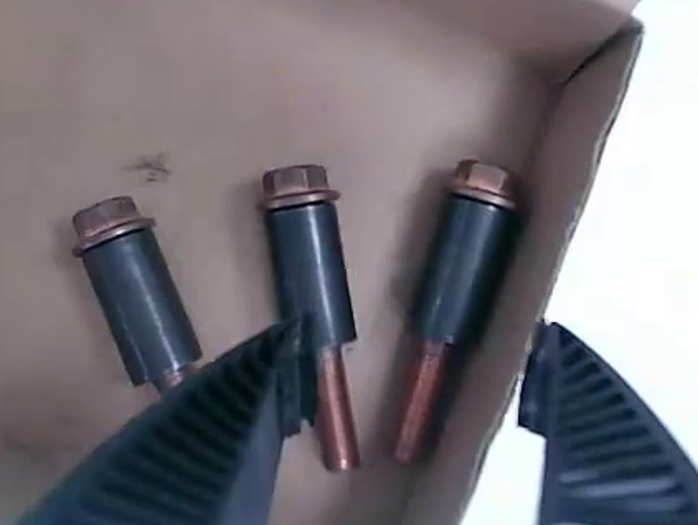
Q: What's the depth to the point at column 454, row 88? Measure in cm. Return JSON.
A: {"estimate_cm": 19.3}
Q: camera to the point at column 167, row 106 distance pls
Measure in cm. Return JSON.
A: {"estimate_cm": 19.2}
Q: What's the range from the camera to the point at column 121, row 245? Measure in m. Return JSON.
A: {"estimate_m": 0.176}
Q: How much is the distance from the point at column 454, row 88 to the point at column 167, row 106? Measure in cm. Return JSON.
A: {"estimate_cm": 7.5}
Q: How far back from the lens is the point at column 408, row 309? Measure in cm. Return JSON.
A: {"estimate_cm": 19.5}
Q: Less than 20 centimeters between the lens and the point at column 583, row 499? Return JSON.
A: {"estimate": true}
